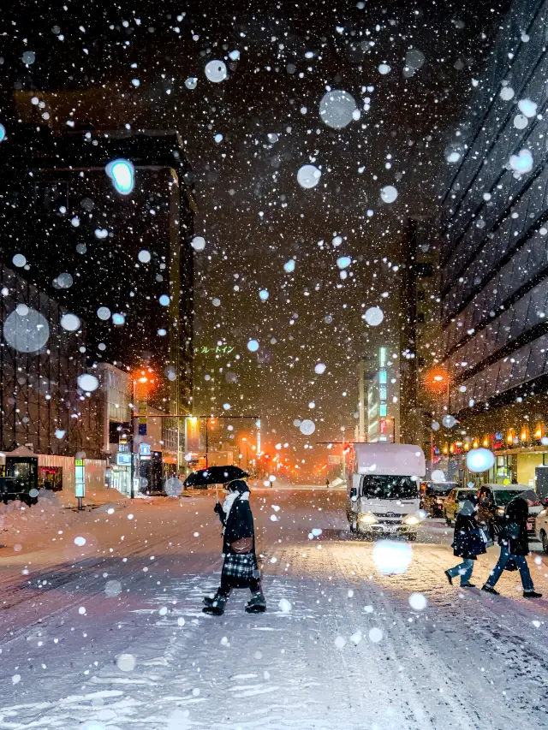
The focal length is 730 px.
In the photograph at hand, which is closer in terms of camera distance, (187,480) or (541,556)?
(187,480)

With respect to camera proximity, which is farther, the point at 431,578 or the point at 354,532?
the point at 354,532

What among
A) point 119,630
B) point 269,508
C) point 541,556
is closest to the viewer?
point 119,630

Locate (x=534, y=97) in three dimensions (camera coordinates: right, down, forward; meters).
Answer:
(16.57, -16.98, 46.25)

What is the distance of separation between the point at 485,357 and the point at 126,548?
46501mm

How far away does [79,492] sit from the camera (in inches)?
1657

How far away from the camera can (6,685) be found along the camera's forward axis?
6418 millimetres

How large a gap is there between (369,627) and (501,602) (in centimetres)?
307

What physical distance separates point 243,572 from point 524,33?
4896cm

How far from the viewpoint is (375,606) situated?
10.5 metres

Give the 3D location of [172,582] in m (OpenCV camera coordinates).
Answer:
(-1.77, 3.79, 12.67)

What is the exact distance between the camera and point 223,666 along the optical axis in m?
7.01

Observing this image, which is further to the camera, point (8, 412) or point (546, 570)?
point (8, 412)

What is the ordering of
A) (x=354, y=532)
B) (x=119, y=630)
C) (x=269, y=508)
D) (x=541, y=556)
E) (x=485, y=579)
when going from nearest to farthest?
(x=119, y=630) < (x=485, y=579) < (x=541, y=556) < (x=354, y=532) < (x=269, y=508)

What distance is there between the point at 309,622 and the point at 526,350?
41.3 metres

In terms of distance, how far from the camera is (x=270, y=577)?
44.0ft

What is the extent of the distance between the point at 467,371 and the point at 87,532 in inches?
1949

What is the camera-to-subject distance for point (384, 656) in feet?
24.7

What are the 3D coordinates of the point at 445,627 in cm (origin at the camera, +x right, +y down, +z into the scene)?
(213, 325, 901)

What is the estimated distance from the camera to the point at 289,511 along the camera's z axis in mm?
40719

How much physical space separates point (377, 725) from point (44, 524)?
24.4 m

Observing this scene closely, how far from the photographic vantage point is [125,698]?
6023mm

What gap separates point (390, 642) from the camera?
26.9 feet
